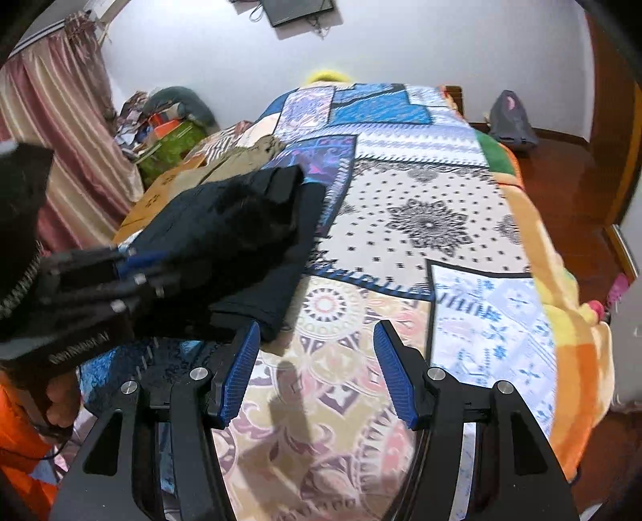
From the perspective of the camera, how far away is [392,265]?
21.5 cm

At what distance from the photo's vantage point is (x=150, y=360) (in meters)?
0.153

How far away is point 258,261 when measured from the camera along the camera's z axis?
7.36 inches

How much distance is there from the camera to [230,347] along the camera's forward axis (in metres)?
0.091

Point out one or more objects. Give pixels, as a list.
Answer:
- pants [234, 239]
- grey bag [512, 120]

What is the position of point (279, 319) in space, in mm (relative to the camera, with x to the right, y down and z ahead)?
(-23, 34, 158)

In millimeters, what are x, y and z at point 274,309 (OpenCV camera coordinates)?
(-26, 28, 160)

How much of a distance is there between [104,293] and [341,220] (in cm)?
22.9

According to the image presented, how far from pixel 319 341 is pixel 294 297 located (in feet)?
0.134

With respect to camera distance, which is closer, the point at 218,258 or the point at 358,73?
the point at 218,258

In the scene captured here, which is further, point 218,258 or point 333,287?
point 333,287

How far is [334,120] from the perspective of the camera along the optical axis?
1.887 feet

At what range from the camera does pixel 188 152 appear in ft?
4.049

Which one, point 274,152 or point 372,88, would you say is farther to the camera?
point 372,88

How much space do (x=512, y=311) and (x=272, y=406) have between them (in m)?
0.214

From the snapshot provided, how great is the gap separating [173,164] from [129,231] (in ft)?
3.235

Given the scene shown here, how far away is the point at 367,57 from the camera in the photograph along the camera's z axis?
3.563ft

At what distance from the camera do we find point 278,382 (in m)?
0.137
